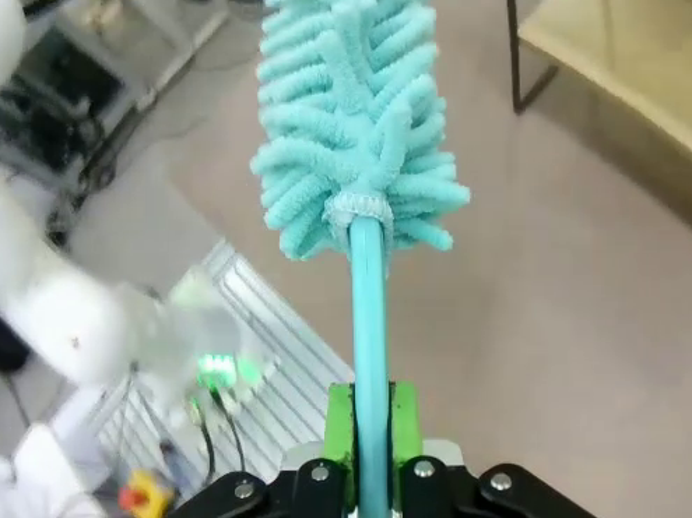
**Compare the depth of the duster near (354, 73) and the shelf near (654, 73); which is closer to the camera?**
The closer one is the duster.

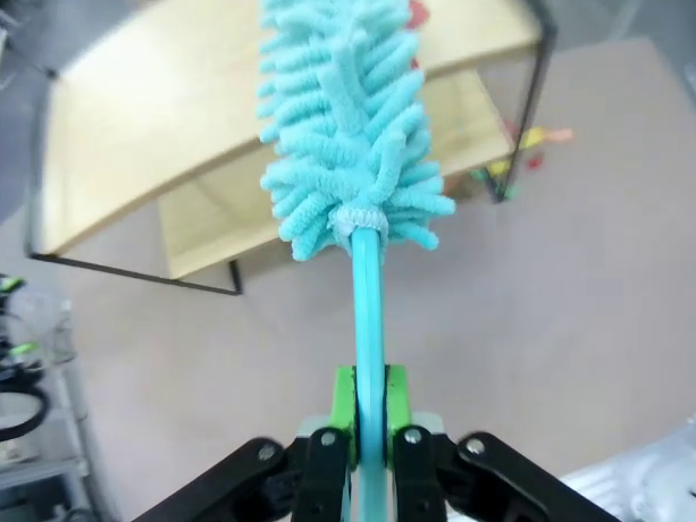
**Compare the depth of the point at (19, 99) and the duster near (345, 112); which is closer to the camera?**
The closer one is the duster near (345, 112).

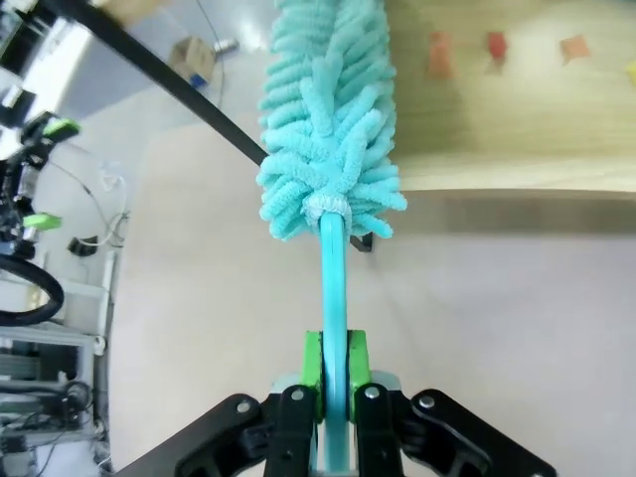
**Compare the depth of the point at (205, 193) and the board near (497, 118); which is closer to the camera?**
The closer one is the board near (497, 118).

